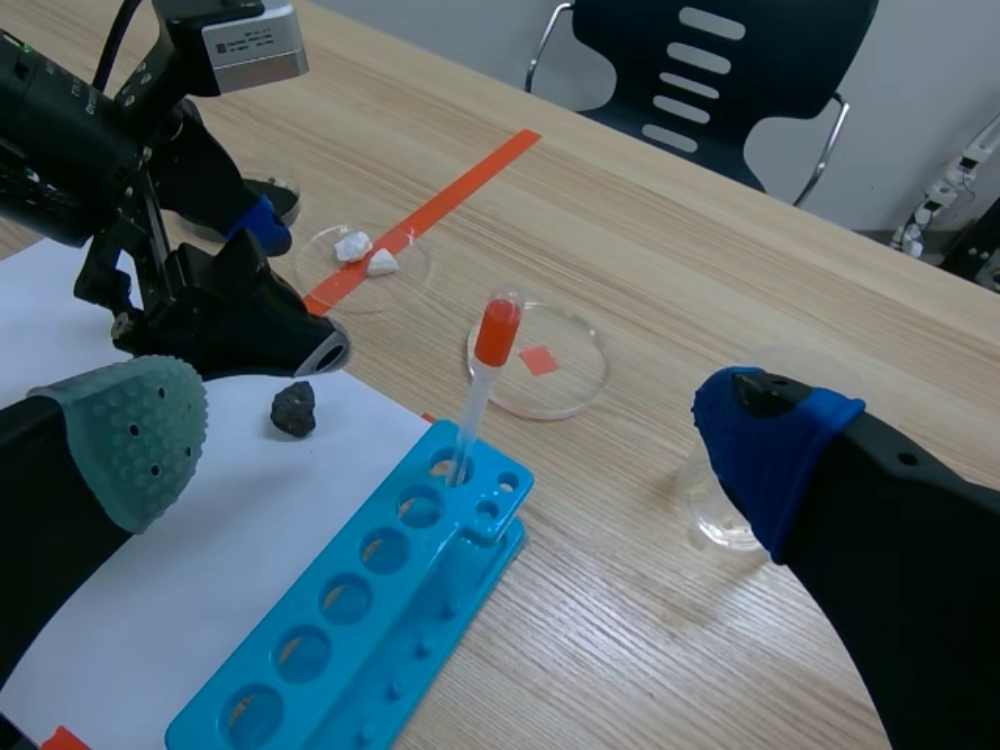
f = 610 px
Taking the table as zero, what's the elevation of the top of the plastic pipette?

6 inches

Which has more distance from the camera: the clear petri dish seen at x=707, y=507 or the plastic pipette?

The clear petri dish

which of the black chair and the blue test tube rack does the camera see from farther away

The black chair

